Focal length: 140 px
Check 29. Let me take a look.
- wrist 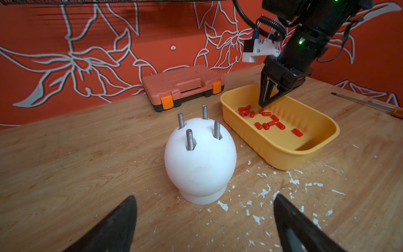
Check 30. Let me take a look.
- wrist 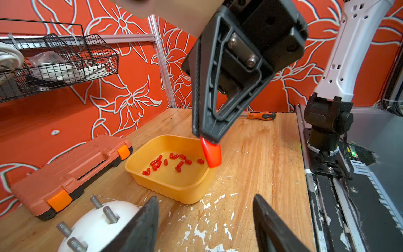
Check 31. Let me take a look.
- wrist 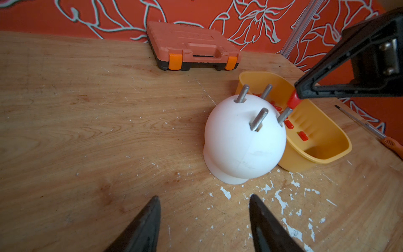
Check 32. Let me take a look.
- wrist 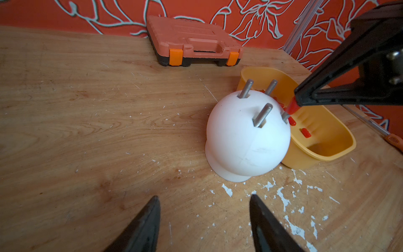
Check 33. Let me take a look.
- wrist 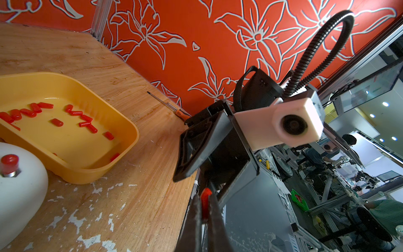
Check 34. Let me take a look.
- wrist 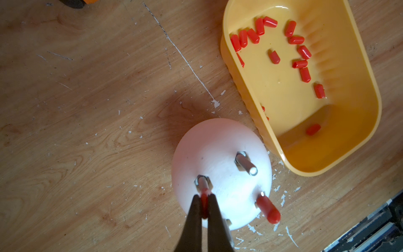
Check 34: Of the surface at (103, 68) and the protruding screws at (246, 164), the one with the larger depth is the surface at (103, 68).
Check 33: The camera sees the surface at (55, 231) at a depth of 21.6 cm.
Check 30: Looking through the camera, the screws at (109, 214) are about 19.3 cm away.
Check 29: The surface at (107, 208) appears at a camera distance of 23.6 cm.
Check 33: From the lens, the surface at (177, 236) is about 31.8 cm away.
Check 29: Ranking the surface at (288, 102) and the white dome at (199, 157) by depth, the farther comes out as the surface at (288, 102).
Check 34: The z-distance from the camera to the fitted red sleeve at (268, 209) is 11.5 cm.
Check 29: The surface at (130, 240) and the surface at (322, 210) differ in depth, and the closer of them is the surface at (130, 240).
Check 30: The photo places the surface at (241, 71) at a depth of 11.9 cm.
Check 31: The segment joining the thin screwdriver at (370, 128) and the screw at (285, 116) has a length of 52.9 cm.
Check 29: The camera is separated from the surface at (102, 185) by 26.6 cm.
